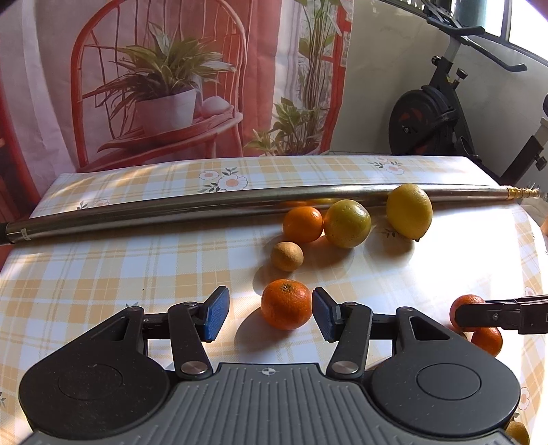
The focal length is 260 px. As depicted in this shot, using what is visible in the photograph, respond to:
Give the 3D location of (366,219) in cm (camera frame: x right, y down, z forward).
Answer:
(9.1, -1.2, 23.0)

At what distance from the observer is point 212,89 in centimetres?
51.4

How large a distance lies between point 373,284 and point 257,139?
2.024 feet

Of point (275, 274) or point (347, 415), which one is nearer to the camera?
point (347, 415)

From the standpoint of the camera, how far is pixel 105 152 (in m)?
0.42

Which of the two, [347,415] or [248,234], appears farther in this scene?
[248,234]

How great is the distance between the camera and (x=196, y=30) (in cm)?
38.9

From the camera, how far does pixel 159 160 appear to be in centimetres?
51.7

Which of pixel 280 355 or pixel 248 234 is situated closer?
pixel 280 355

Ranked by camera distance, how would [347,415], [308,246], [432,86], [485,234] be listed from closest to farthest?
[347,415]
[308,246]
[485,234]
[432,86]

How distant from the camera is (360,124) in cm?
130.8

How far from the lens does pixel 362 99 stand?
1.21 meters

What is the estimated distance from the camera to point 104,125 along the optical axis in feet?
1.27

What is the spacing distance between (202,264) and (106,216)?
0.12 meters

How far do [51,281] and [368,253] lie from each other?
0.33m

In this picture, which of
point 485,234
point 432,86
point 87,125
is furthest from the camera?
point 432,86

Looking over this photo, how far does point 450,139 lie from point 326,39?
0.68 metres

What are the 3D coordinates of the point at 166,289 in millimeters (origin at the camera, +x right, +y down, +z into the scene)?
(-88, 49, 204)

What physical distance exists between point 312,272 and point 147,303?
14.7cm

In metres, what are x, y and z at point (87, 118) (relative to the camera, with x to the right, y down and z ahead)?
(-0.336, -0.209, 0.350)

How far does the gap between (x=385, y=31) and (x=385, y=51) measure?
0.399ft

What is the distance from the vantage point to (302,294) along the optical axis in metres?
0.18

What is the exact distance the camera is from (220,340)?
176mm
